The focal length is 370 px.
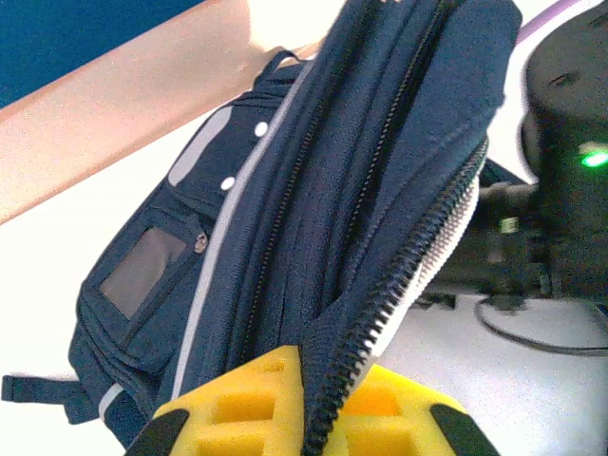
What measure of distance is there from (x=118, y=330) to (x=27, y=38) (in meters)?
0.271

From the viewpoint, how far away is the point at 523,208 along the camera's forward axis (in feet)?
0.561

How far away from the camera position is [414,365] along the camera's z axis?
1.154 ft

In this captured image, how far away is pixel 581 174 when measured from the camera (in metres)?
0.124

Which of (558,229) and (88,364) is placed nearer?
(558,229)

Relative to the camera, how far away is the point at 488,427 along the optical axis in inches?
12.95

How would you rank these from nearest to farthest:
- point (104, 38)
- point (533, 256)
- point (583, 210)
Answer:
point (583, 210)
point (533, 256)
point (104, 38)

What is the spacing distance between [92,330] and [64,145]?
0.207 metres

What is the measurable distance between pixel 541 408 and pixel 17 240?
586 millimetres

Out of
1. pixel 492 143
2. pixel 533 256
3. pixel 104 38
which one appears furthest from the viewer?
pixel 492 143

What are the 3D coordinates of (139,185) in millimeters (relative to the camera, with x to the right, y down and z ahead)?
(-201, -51, 452)

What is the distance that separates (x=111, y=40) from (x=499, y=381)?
48.1 cm

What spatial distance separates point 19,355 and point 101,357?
110 mm

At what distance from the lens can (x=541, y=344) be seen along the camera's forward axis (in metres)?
0.339

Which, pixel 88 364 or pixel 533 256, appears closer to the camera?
pixel 533 256

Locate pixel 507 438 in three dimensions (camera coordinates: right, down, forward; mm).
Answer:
(179, 185, 325)

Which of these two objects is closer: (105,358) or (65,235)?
(105,358)

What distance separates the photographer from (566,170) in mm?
128

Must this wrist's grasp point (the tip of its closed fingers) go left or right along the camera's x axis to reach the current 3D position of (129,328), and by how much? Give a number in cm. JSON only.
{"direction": "left", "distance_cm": 17.2}

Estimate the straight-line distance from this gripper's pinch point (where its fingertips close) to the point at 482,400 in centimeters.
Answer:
31.5

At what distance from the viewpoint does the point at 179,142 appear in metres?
0.466

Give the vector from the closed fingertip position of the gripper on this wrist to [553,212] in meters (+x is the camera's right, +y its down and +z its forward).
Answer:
(0.098, -0.041, 0.055)

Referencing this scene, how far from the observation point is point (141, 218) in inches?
15.98

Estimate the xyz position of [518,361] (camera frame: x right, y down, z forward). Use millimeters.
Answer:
(199, 125, 344)

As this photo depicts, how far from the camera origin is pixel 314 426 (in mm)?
60

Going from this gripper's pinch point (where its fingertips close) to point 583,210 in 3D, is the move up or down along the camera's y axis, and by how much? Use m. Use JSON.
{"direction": "up", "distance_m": 0.041}

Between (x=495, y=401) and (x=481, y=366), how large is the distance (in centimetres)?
3.1
